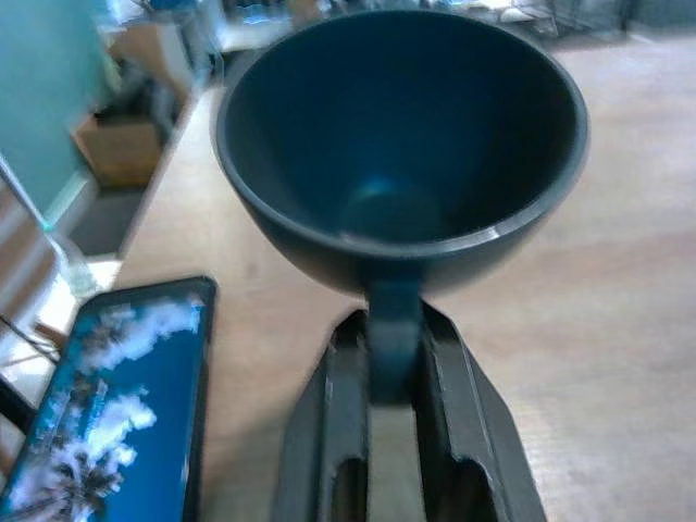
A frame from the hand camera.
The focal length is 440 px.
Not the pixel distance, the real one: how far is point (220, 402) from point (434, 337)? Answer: roughly 0.145 m
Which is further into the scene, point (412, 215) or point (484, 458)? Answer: point (412, 215)
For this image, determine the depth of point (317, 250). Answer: roughly 0.086 m
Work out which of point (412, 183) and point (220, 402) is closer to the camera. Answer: point (412, 183)
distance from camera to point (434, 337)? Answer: roughly 0.085 m
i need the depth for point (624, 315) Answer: roughly 0.212 m
